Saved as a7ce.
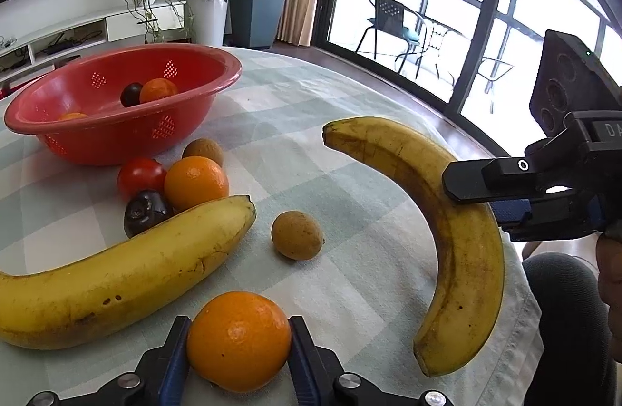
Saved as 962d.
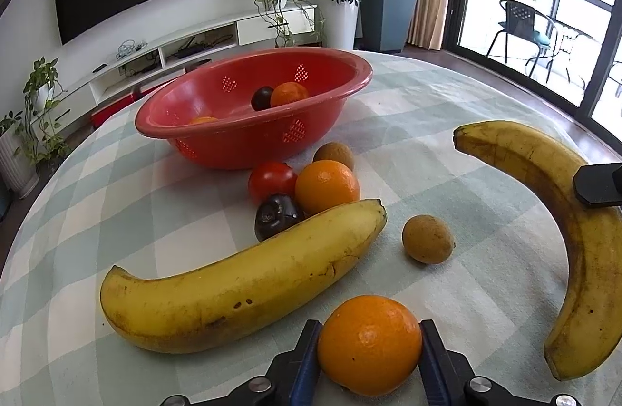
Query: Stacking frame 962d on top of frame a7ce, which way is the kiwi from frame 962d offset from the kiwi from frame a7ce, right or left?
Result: Right
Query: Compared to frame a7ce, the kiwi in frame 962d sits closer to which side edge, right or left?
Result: Right
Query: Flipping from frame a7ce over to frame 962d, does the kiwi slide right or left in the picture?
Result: Right
